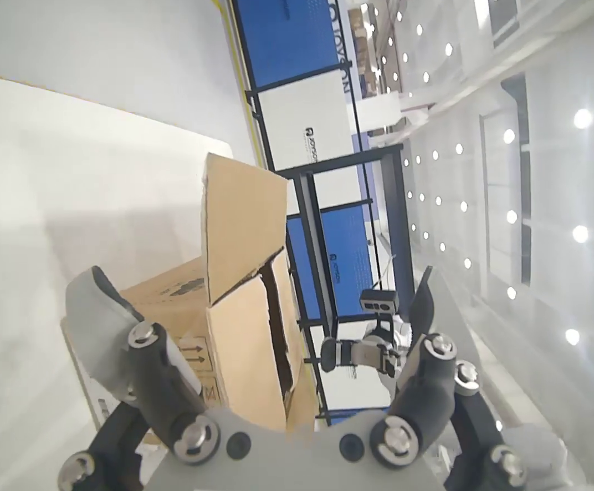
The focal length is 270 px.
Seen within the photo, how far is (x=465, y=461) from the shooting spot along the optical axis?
2.60 inches

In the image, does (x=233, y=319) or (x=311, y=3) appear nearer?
(x=233, y=319)

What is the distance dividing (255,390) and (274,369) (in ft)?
0.190

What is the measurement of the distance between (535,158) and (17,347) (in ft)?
18.765

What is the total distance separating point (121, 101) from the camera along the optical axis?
1249 mm

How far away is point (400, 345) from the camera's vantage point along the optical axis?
512mm

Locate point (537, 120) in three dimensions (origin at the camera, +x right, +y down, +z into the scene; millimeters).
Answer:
(3685, -1926, 3905)

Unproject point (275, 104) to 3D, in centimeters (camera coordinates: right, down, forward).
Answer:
(-23.6, -156.0, 297.3)

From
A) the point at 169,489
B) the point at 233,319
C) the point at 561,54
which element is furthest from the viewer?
the point at 561,54

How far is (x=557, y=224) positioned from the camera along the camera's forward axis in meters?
3.851

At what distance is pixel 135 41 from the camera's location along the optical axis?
1.386 meters

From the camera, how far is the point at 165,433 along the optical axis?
0.060 meters

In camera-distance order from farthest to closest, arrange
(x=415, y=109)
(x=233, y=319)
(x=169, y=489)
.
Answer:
1. (x=415, y=109)
2. (x=233, y=319)
3. (x=169, y=489)

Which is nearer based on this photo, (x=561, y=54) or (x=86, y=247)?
(x=86, y=247)

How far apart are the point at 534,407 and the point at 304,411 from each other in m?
6.030

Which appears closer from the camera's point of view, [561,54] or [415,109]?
[561,54]

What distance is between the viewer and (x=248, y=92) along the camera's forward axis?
298.4cm

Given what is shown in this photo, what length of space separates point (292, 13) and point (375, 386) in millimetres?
4467

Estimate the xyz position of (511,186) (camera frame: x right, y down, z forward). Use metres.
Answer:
(3.582, -0.986, 4.326)

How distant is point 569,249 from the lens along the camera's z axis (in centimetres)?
372.6

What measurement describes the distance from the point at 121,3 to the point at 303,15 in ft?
6.650

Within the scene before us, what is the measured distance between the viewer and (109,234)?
1.033 ft

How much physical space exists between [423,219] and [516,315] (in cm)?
275.3
